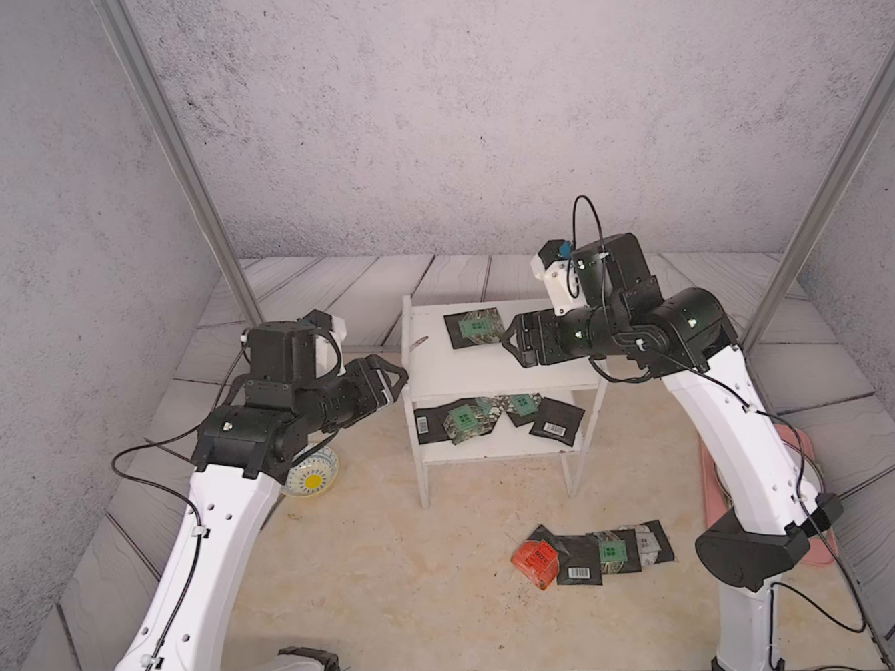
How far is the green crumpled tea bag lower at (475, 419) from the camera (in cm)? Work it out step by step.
Edge pixels: (448, 431), (502, 407)
Real size ≈ 10.8 cm
Apparent size = √((502 − 448)² + (431 − 407)²) = 59 px
Focal length ≈ 500 px
Distance from the camera = focal length × real size / apparent size = 500 × 10.8 / 59 = 91.5 cm
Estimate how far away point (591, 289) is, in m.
0.52
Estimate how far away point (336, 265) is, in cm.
110.1
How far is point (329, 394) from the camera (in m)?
0.57
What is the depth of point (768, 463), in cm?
47.1
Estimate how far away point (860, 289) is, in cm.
90.6
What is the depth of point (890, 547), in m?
0.85
